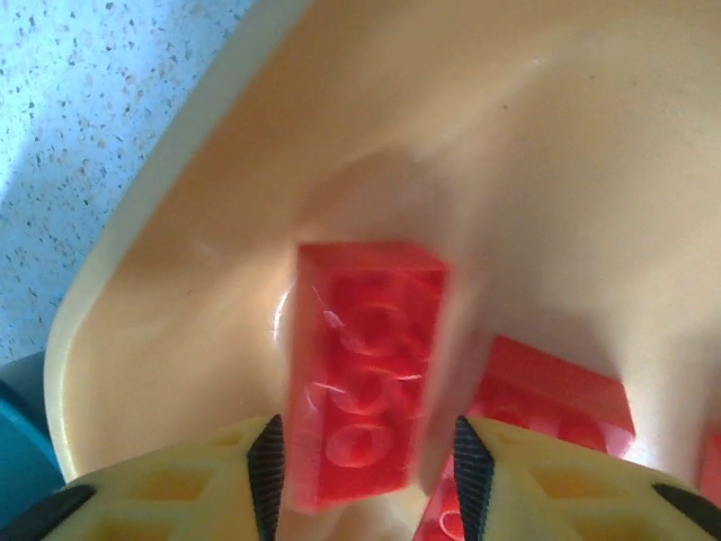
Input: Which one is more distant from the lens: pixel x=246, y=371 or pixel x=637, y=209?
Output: pixel x=246, y=371
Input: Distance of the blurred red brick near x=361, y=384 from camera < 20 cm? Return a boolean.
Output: true
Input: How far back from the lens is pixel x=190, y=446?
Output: 7.5 cm
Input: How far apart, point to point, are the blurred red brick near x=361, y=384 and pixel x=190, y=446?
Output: 4.0 cm
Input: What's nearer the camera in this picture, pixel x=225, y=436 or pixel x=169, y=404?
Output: pixel x=225, y=436
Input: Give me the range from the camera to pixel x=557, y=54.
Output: 9.1 cm
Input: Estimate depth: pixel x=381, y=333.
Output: 9.9 cm
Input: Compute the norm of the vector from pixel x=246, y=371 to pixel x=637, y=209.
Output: 10.4 cm
